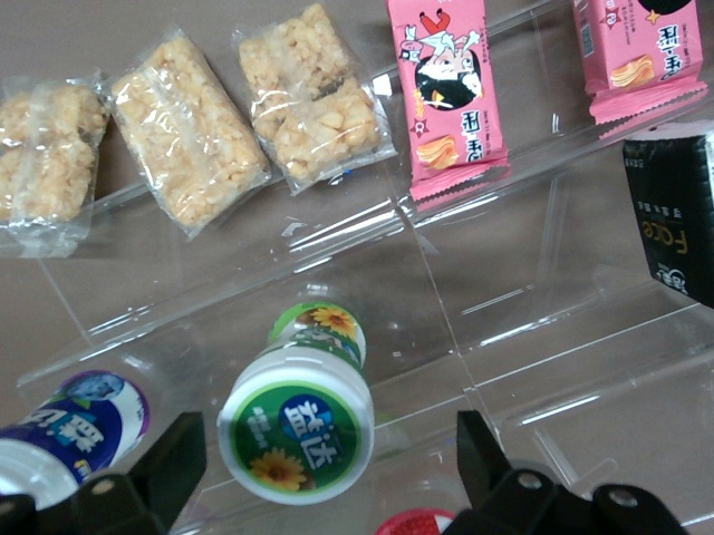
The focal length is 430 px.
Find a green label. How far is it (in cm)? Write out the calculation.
Pixel: (296, 439)
Opposite edges: (231, 438), (360, 438)
Size in pixels = 360 - 231 = 129 px
Actual size ≈ 4.5 cm
Distance from the camera = focal length * actual size / size in pixels = 430 * 4.5 / 129 = 15.0 cm
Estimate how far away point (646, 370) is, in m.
0.33
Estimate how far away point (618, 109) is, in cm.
23.5
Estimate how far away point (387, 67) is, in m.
0.28
